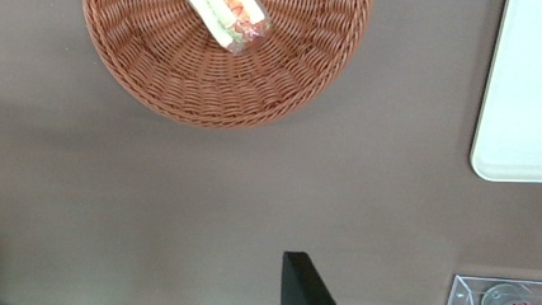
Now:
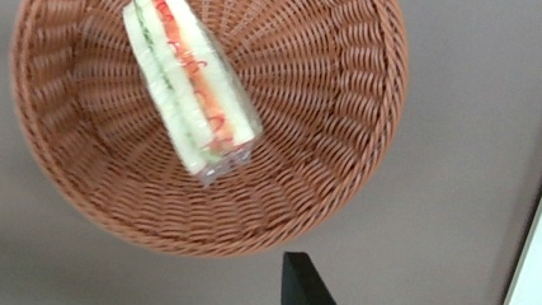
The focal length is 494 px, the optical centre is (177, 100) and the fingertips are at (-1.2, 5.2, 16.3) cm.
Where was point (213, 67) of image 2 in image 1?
out of view
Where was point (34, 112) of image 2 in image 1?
[102, 28]
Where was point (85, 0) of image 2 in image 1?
out of view
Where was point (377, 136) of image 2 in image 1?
[356, 22]
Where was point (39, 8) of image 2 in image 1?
out of view
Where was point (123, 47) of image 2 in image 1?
out of view
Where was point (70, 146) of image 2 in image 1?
[128, 54]
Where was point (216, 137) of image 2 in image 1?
[238, 20]
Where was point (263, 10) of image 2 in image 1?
out of view
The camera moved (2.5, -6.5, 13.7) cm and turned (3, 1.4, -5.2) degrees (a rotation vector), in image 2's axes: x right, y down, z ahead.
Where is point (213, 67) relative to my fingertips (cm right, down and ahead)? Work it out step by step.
In image 1: out of view, so can't triangulate
Depth: about 32.1 cm
Right of the camera = (x - centre x) * depth / focal length = (213 - 177) * 32.1 / 494 = 2.3 cm
Down from the camera = (y - centre y) * depth / focal length = (67 - 100) * 32.1 / 494 = -2.1 cm
Offset = (right, down, depth) - fingertips = (2.3, -2.1, 32.1) - (-1.2, 5.2, 16.3) = (3.5, -7.3, 15.8) cm
Is that point where the fingertips would close? no
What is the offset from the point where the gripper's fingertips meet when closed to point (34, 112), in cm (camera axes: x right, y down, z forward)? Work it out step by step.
In image 1: (102, 28)
Lens distortion: small
Corrected for the turn = (102, 28) rotated by (-3, -1.4, 5.2) degrees = (96, 47)
Shift in y = 47 - 112 = -65 px
Pixels from centre = 47 - 100 = -53 px
Depth = (focal length * move down - pixels from centre * move ahead) / shift = (494 * (-6.5) - (-53) * 13.7) / (-65) = (-3211 - (-726.1)) / (-65) = -2484.9 / (-65) = 38.2 cm
Right of the camera = (x - centre x) * depth / focal length = (34 - 177) * 38.2 / 494 = -11.1 cm
Down from the camera = (y - centre y) * depth / focal length = (112 - 100) * 38.2 / 494 = 0.9 cm
Offset = (right, down, depth) - fingertips = (-11.1, 0.9, 38.2) - (-1.2, 5.2, 16.3) = (-9.9, -4.3, 21.9) cm
Is that point where the fingertips would close? no
